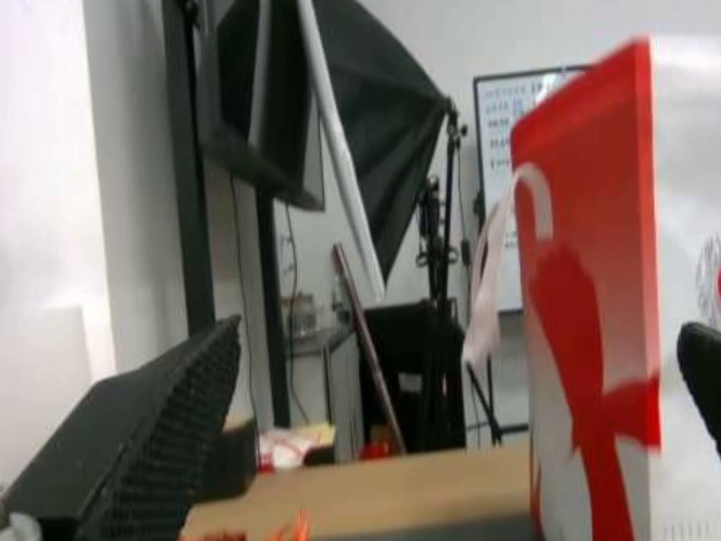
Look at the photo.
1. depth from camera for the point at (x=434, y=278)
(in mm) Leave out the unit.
2075
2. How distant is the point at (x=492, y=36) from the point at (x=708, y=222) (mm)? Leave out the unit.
2633
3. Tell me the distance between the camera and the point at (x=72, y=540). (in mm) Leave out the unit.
68
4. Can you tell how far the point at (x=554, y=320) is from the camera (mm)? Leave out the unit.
351
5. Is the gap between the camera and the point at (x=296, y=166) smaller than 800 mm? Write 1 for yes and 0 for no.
0
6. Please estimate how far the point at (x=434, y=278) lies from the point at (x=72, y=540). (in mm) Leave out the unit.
2034
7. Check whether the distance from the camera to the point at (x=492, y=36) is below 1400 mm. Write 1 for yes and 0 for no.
0
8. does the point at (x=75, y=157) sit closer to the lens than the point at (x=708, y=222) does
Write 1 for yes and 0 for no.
0
